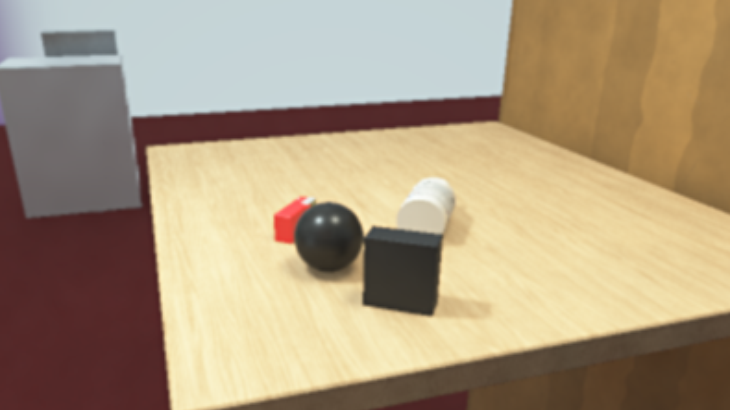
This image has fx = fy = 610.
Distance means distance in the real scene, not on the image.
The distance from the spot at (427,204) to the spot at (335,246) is 12.9 centimetres.
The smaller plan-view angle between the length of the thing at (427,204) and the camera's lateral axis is 74°.
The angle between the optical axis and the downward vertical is 70°.
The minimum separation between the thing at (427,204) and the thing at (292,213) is 9.7 centimetres.
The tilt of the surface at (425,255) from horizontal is 90°.
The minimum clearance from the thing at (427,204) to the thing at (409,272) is 11.8 centimetres.
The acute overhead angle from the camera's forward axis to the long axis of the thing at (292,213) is 20°.
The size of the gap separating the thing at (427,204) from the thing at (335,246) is 6.3 centimetres.
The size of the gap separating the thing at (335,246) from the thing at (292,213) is 3.7 centimetres.
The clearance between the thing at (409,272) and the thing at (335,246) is 2.8 centimetres.
